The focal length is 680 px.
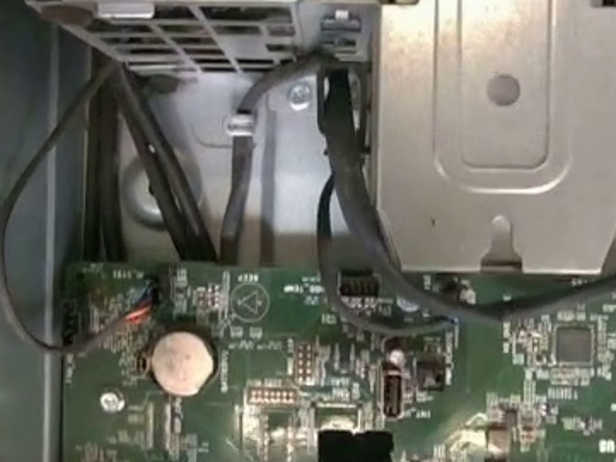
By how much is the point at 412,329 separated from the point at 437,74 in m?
0.104

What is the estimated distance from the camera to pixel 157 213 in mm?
232

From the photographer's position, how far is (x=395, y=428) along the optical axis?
218 millimetres

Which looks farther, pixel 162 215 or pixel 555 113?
pixel 162 215

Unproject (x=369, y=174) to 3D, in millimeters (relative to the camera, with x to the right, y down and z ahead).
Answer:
(13, -12, 141)

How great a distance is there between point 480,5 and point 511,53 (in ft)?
0.036

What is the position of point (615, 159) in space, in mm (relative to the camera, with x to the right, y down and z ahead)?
(60, -14, 131)

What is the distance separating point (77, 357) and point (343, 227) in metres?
0.096

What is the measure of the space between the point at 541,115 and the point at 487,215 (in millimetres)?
22

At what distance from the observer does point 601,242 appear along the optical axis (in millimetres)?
132

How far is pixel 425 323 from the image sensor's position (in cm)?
21.5

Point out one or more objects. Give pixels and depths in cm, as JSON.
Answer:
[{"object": "metal drive cage", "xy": [493, 80], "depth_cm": 13.1}, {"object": "coin battery", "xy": [183, 358], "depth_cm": 21.3}]

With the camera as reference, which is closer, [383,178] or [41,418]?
[383,178]

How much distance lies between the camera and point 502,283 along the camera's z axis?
0.705 feet

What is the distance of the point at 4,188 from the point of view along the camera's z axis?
0.181 meters

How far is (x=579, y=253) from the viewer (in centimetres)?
13.2

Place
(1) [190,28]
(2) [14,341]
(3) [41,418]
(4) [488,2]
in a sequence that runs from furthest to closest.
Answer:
(3) [41,418] → (2) [14,341] → (1) [190,28] → (4) [488,2]

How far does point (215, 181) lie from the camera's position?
0.232 metres
